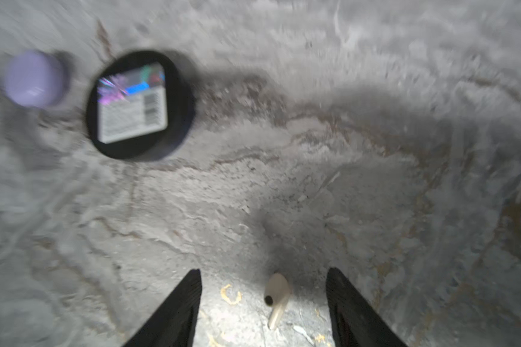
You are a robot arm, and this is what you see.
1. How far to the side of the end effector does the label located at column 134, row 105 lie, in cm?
9.8 centimetres to the left
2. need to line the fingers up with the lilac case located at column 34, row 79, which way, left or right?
left
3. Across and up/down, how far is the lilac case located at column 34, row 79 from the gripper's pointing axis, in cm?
20.7 centimetres to the left, then 7.3 centimetres up
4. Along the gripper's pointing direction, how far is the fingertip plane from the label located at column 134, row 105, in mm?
about 89 millimetres
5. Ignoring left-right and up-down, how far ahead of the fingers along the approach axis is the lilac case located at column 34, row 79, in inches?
about 5.0 inches
